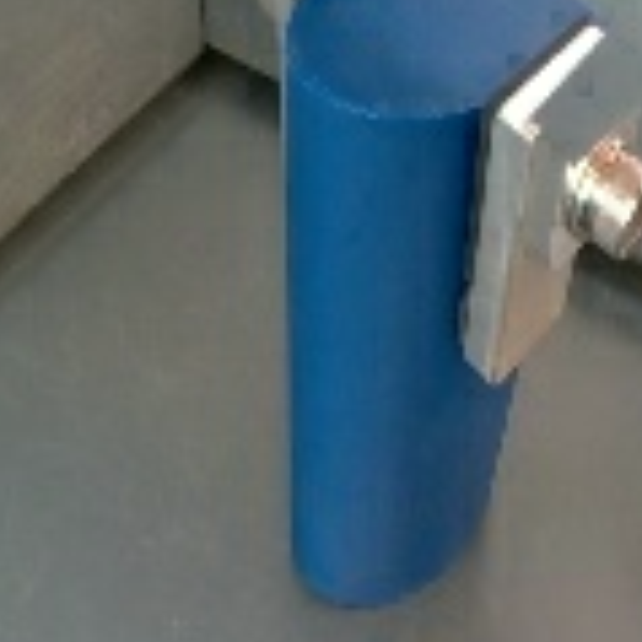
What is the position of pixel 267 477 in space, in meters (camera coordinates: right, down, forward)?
(-0.013, 0.029, 0.209)

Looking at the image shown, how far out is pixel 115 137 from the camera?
287mm

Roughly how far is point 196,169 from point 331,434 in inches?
5.22

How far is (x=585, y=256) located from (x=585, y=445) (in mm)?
55

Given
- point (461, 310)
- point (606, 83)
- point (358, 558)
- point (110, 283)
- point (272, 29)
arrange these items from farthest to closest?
point (272, 29) > point (110, 283) > point (358, 558) > point (461, 310) > point (606, 83)

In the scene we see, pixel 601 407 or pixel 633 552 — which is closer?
pixel 633 552

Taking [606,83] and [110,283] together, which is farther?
[110,283]

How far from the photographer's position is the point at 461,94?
0.121m

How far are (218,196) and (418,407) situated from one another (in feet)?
0.430

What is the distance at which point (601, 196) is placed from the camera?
117 millimetres

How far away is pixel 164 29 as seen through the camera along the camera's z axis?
291mm

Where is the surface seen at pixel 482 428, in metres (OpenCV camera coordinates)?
(0.033, 0.016, 0.169)

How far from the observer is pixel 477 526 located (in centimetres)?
19.5

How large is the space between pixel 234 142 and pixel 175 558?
0.122 metres

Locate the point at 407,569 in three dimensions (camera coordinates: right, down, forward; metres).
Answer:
(0.019, 0.041, 0.183)

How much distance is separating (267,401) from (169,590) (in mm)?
47

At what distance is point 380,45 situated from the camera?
0.130 metres

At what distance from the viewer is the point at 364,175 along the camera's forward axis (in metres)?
0.127

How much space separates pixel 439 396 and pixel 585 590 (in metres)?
0.063

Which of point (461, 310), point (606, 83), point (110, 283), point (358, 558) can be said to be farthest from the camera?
point (110, 283)

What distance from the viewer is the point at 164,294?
245 millimetres

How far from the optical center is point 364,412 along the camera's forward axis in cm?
15.5

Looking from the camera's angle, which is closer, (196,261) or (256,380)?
(256,380)
